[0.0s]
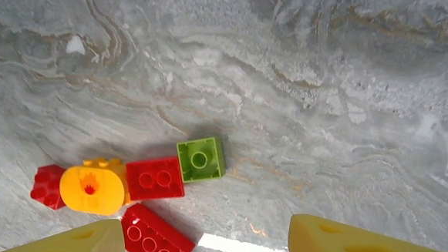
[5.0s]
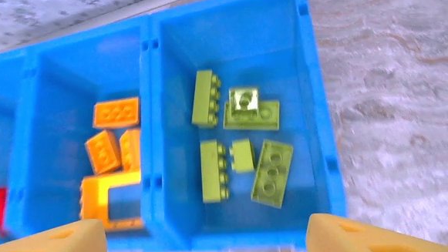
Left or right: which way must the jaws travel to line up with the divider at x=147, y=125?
left

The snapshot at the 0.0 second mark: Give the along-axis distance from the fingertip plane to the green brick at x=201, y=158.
0.133 metres

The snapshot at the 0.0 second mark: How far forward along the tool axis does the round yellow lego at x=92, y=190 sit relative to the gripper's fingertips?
0.131 metres

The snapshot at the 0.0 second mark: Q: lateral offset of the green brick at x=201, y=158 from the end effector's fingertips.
left by 0.001 metres

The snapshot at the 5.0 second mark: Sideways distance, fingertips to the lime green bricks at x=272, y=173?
right by 0.074 metres

